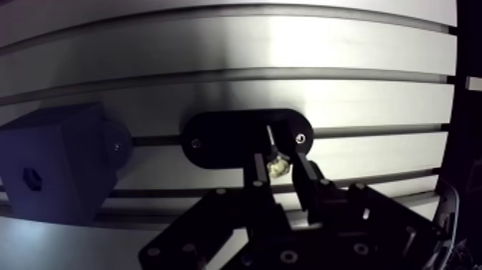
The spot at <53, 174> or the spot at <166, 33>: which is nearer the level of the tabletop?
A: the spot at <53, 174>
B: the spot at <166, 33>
B
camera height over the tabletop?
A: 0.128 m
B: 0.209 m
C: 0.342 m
B
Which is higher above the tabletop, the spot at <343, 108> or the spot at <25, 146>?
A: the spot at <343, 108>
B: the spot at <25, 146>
B
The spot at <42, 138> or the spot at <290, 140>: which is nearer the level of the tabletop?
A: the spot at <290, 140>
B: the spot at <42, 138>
A
